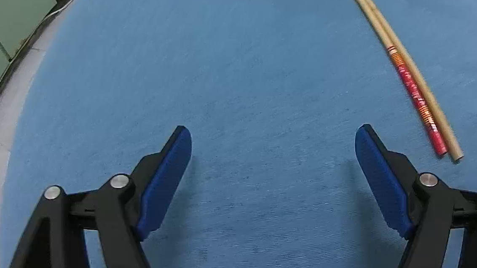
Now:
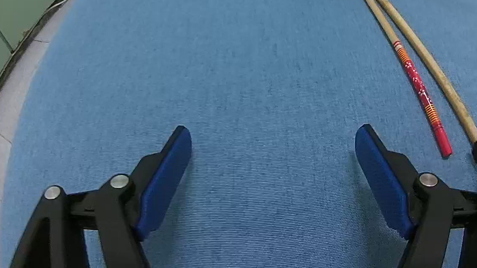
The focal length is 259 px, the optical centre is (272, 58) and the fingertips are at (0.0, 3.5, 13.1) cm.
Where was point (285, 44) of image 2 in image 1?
[277, 50]
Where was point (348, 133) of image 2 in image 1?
[342, 135]
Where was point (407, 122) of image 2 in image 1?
[402, 125]
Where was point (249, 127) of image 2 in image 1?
[240, 131]
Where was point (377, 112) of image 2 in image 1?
[372, 114]
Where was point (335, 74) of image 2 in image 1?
[329, 78]
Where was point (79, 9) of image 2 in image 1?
[75, 18]
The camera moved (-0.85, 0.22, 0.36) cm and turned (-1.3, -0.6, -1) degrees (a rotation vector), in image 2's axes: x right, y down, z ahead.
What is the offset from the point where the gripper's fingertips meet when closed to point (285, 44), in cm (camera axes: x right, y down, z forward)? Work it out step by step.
Same point in image 1: (277, 50)
Lens distortion: small
With the camera's turn undone = (277, 50) rotated by (1.3, 0.6, 1) degrees = (280, 44)
Disparity in x = 280 - 285 = -5 px, too small to triangulate
Estimated depth ≈ 17.0 cm
Right of the camera = (x - centre x) * depth / focal length = (285 - 272) * 17.0 / 259 = 0.9 cm
Down from the camera = (y - centre y) * depth / focal length = (44 - 58) * 17.0 / 259 = -0.9 cm
From the fingertips = (right, down, depth) - fingertips = (0.9, -0.9, 17.0) - (0.0, 3.5, 13.1) = (0.9, -4.4, 3.9) cm
Between the fingers? no
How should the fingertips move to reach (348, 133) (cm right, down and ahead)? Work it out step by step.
Same point in image 1: (342, 135)
Lens distortion: too large to triangulate
Estimated depth ≈ 12.9 cm
Right of the camera ≈ 4.0 cm
Down from the camera ≈ 4.0 cm
From the fingertips = (right, down, depth) - fingertips = (4.0, 4.0, 12.9) - (0.0, 3.5, 13.1) = (4.0, 0.5, -0.2) cm
Between the fingers? maybe
